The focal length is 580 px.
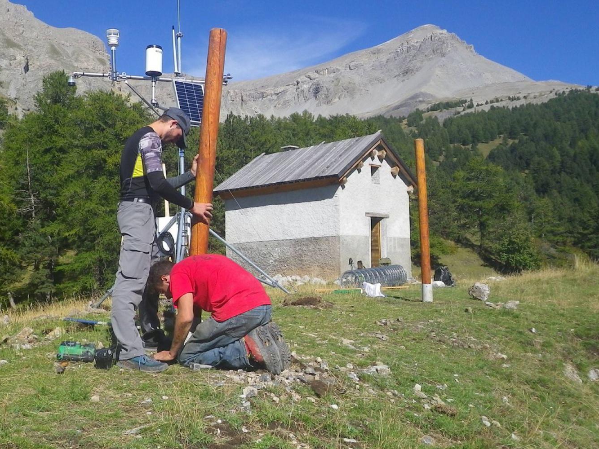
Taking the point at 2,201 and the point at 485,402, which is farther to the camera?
the point at 2,201

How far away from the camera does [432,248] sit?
58.4 metres

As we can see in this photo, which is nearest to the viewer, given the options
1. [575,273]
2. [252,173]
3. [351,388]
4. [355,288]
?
[351,388]

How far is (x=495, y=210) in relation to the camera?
6989cm

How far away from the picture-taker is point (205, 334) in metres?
4.78

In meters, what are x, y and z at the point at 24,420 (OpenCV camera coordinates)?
(-1.65, 1.18, 3.44)

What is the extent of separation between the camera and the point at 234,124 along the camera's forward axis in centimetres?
5814

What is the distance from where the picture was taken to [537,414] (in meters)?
5.56

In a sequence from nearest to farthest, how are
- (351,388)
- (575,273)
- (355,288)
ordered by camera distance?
(351,388), (355,288), (575,273)

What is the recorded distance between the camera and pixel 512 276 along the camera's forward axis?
2214cm

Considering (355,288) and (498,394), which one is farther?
(355,288)

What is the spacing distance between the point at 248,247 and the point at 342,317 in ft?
53.5

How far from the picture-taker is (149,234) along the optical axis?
4.92 m

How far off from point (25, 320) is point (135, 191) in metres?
4.15

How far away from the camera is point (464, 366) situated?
21.0 feet

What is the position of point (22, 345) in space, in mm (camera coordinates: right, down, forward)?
(-2763, 1211, 5717)

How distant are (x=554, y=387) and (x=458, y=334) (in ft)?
5.38

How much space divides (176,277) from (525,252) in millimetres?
58179

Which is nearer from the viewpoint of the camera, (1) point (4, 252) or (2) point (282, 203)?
(2) point (282, 203)

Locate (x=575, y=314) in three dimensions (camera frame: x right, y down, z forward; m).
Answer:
(5.09, 1.66, 10.83)

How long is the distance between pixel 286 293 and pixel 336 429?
804 cm

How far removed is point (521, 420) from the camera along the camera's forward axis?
203 inches

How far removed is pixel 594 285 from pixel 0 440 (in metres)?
17.6
